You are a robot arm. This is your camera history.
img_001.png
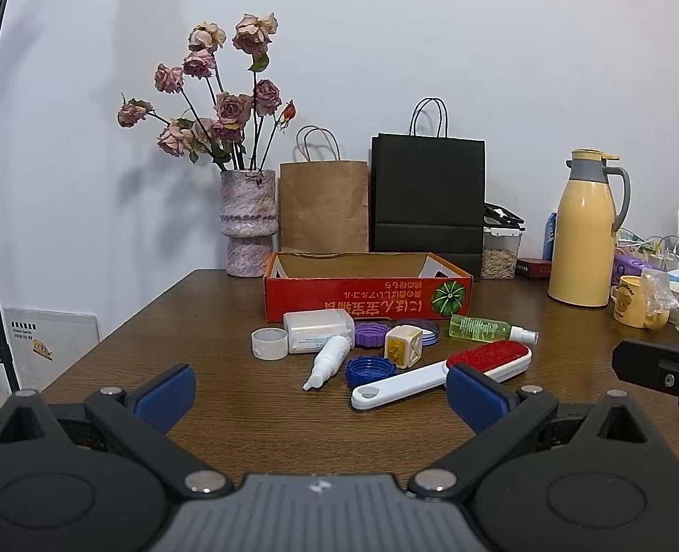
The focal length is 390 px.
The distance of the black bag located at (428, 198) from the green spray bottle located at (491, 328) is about 40.8 centimetres.
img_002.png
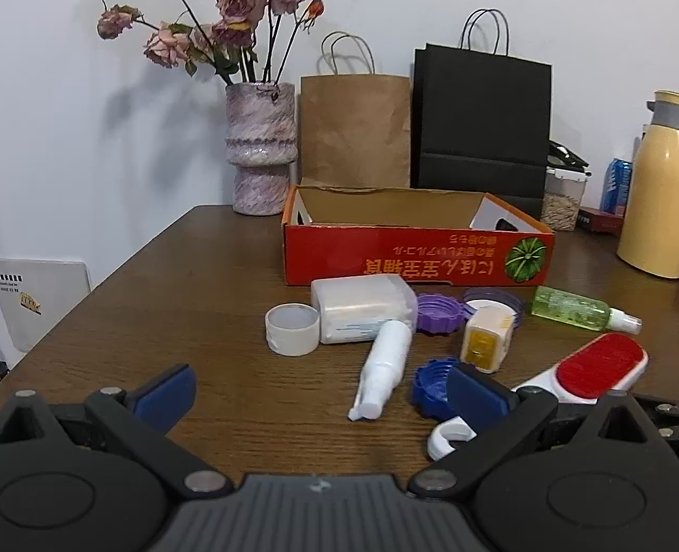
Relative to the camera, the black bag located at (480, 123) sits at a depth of 62.6 centimetres.
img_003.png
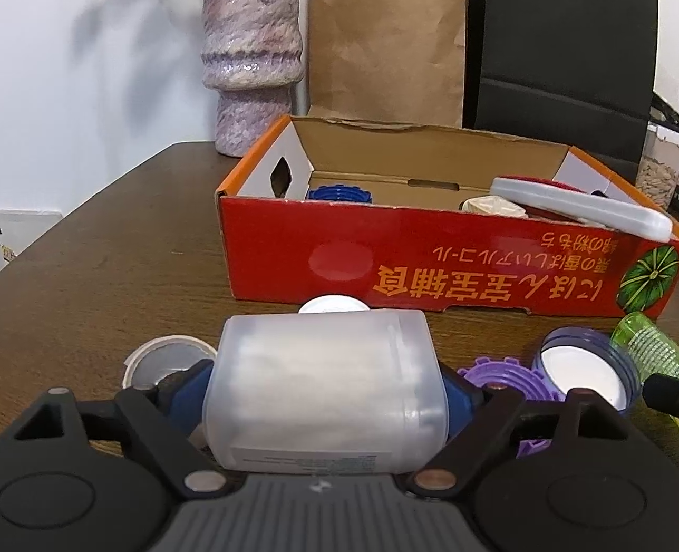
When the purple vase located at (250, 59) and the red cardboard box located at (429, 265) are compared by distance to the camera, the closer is the red cardboard box.
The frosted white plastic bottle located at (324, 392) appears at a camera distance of 12.0 centimetres.
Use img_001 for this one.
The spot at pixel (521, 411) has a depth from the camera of 8.5 centimetres.
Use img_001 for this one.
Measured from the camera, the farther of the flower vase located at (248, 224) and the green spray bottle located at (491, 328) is the flower vase.
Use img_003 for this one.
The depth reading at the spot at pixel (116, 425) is 8.0 centimetres.
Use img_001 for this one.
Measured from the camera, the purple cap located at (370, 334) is 50.4 centimetres away.
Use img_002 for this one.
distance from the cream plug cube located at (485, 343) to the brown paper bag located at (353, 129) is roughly 50.7 centimetres
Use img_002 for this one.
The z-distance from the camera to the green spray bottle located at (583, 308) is 34.8 centimetres.
